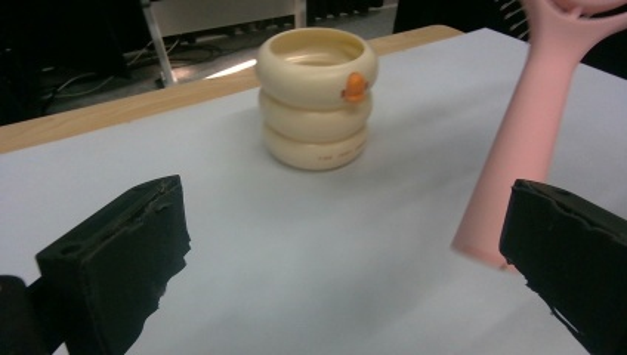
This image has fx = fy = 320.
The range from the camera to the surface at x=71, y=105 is one hundred forty-nine centimetres.
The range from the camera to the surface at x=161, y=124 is thirty-five centimetres.
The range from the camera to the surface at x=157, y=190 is eight centimetres.
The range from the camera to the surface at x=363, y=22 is two hundred nine centimetres.
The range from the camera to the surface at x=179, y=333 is nineteen centimetres.
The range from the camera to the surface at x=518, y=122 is fifteen centimetres.
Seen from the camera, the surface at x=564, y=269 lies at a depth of seven centimetres.
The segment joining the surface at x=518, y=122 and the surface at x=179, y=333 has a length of twenty-two centimetres.
